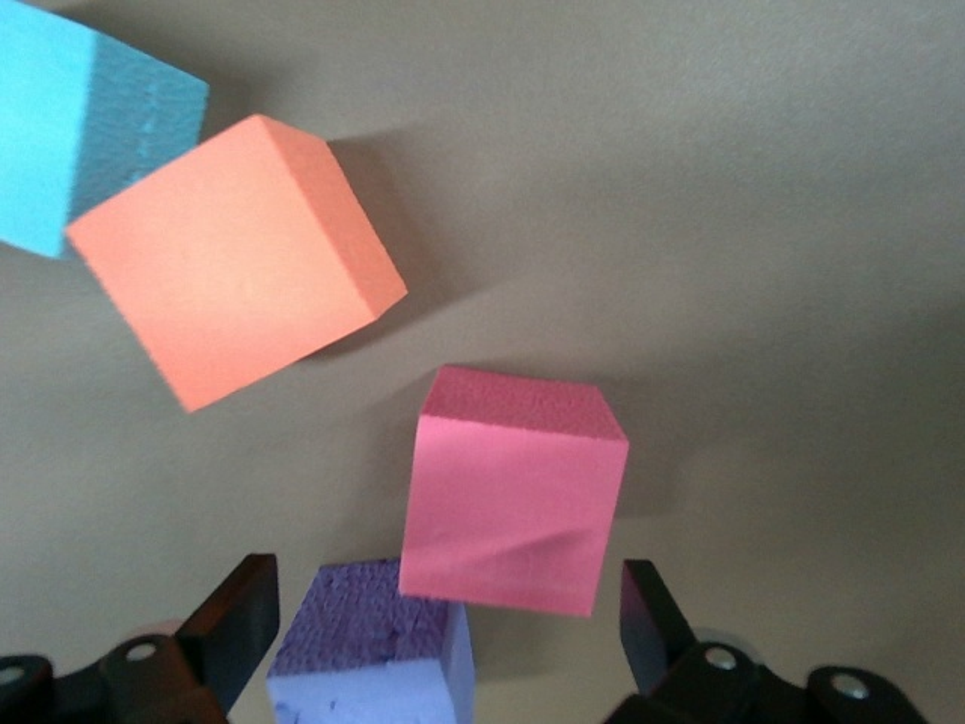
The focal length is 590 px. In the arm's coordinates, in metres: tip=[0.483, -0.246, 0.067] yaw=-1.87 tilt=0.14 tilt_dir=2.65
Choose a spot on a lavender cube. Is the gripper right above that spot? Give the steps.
Lavender cube: pixel (371, 652)
Going straight down, the gripper lands at: (453, 567)
Error right in the image ~ -0.029 m
Error up in the image ~ -0.035 m
Image right, in the arm's axes = (cos(yaw), sin(yaw)) = (cos(-1.87), sin(-1.87)) = (-0.295, -0.956)
Image up, in the arm's axes = (-sin(yaw), cos(yaw)) = (0.956, -0.295)
Move = error right * image right + error up * image up = -0.029 * (-0.295, -0.956) + (-0.035) * (0.956, -0.295) = (-0.025, 0.038) m
Goal = tip + move = (0.483, -0.246) + (-0.025, 0.038) = (0.458, -0.208) m
Distance to move = sqrt((-0.025)**2 + 0.038**2) = 0.045 m
Lined up (within 0.02 m)? 0.045 >= 0.02, so no
